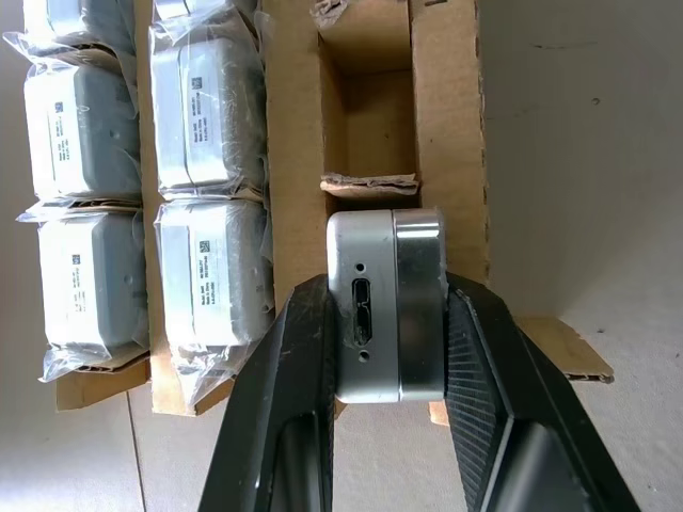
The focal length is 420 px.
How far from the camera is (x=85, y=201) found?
0.12m

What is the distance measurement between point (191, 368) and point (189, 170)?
2.15 inches

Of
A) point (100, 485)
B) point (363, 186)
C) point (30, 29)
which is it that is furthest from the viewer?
point (100, 485)

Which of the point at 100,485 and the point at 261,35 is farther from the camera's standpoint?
the point at 100,485

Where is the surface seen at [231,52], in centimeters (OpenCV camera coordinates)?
(-2.9, -5.4, 11.0)

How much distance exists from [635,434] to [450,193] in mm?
96

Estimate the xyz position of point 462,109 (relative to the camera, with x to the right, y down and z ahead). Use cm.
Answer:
(3.0, -3.7, 10.4)

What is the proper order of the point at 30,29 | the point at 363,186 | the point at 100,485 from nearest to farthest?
the point at 363,186 < the point at 30,29 < the point at 100,485

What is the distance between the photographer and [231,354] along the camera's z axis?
4.46 inches

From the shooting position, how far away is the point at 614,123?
0.419 ft

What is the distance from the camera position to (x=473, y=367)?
0.07 meters

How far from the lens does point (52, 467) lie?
0.19m

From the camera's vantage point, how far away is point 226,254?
4.33 inches

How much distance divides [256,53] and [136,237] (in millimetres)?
67

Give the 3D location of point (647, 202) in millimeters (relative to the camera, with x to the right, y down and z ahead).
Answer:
(92, -17, 126)

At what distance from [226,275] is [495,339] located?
69 mm

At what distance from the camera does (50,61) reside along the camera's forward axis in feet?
0.41

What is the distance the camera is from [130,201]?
0.435 feet

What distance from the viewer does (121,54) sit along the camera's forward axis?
0.13m

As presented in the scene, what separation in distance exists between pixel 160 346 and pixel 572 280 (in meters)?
0.13

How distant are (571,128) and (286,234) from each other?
94 mm

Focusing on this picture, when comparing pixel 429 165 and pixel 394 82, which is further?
pixel 394 82

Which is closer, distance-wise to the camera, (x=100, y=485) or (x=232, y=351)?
(x=232, y=351)
